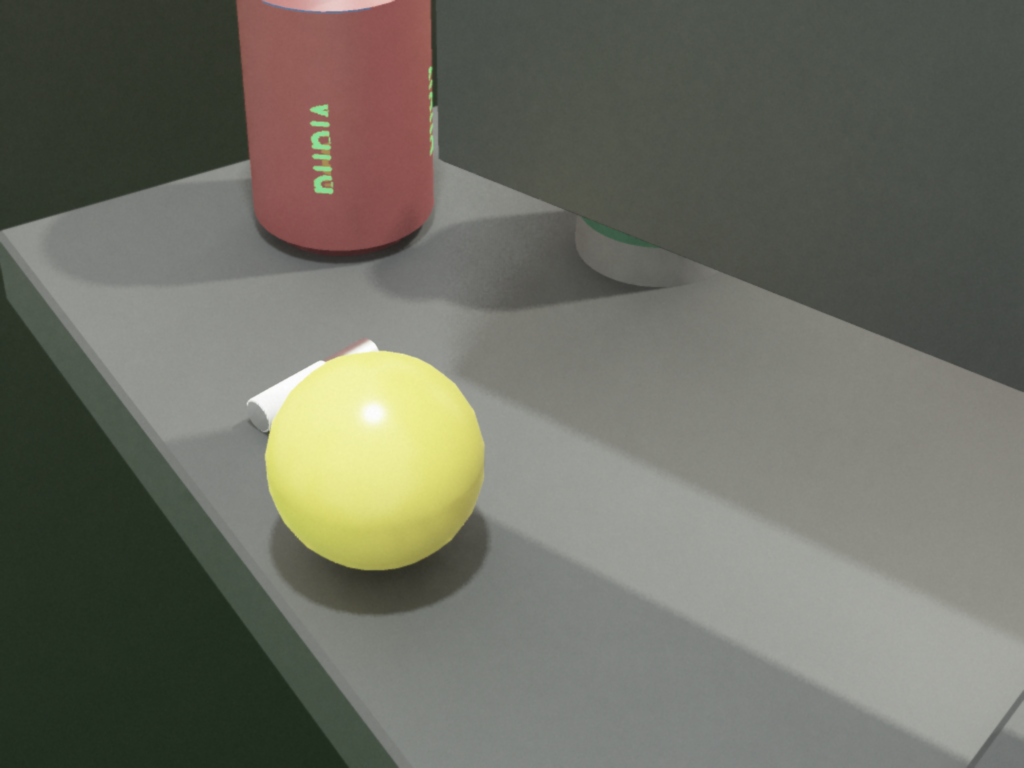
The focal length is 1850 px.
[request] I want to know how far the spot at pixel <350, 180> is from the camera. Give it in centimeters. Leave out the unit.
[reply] 58.8
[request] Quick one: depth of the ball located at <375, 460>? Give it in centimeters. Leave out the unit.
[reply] 45.3
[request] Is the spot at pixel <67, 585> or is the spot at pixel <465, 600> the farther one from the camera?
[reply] spot at pixel <67, 585>
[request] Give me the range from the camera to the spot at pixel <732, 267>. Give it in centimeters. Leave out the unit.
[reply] 45.5
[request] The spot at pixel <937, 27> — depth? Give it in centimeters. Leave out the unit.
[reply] 38.8
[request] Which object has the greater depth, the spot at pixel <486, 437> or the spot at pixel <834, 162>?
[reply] spot at pixel <486, 437>
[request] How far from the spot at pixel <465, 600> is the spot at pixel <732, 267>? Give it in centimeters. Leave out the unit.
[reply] 11.1
